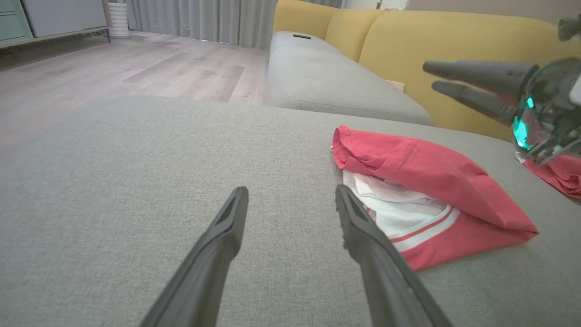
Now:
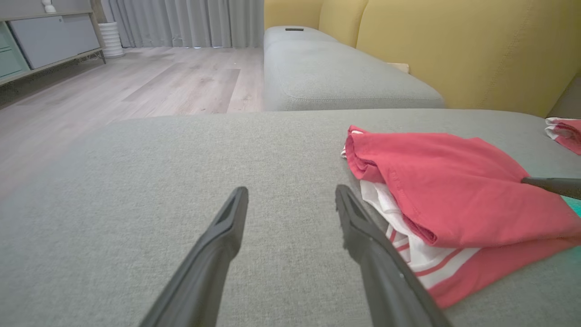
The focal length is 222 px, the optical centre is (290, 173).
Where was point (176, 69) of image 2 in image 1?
[181, 58]
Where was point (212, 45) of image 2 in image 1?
[219, 40]
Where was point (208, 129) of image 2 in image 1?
[213, 113]
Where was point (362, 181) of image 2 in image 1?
[344, 171]
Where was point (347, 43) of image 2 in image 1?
[350, 57]
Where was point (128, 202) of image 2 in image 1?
[136, 163]
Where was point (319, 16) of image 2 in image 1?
[327, 27]
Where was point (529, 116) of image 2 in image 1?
[505, 143]
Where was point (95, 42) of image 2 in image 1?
[102, 20]
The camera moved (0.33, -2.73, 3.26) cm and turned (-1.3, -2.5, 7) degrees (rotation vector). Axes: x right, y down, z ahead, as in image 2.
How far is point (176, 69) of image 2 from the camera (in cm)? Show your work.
Same point in image 1: (181, 58)
Lens distortion: small
Without the rotation = (181, 58) rotated by (1.3, 2.5, -7) degrees = (178, 68)
Shift in x = 178 − 176 = 2 px, too small to triangulate
Depth ≈ 218.0 cm
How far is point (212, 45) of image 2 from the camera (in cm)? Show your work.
Same point in image 1: (219, 40)
Lens distortion: small
Without the rotation = (219, 40) rotated by (1.3, 2.5, -7) degrees = (213, 44)
Shift in x = 213 − 212 = 1 px, too small to triangulate
Depth ≈ 332.4 cm
